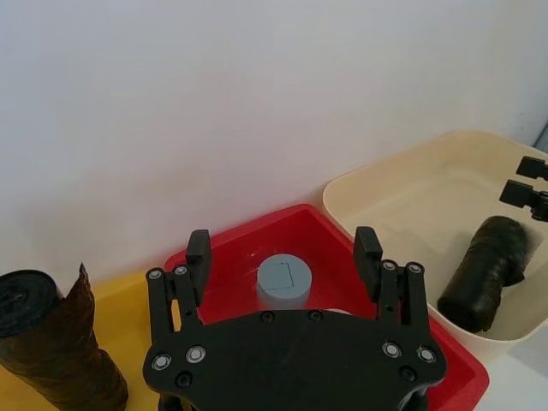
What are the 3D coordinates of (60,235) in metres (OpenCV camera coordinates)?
(-0.178, 0.021, 0.278)

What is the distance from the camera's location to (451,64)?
1.444 ft

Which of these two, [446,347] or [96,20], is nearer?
[96,20]

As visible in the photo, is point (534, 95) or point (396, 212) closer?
point (396, 212)

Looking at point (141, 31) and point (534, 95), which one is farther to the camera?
point (534, 95)

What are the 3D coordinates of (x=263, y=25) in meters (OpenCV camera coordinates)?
(-0.009, -0.150, 0.273)

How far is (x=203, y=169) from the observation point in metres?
0.320

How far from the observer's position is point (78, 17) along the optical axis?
0.206 meters

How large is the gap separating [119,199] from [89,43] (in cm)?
12.3

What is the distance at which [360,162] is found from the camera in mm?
450

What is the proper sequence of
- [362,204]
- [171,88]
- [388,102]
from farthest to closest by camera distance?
1. [362,204]
2. [388,102]
3. [171,88]

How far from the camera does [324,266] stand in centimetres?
39.8

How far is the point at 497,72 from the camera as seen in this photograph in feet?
1.677

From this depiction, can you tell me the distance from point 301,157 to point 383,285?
260 millimetres

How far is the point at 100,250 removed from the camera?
0.307m

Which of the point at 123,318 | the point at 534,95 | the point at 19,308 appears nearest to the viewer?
the point at 19,308

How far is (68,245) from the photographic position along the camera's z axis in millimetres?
288

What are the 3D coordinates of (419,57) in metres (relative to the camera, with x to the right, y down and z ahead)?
(0.172, -0.180, 0.398)

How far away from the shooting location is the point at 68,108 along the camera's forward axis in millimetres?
231

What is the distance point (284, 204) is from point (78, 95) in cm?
24.5

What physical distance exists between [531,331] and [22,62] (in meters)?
0.421

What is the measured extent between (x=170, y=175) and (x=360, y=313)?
0.244 m

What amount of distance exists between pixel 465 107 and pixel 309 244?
1.110 feet
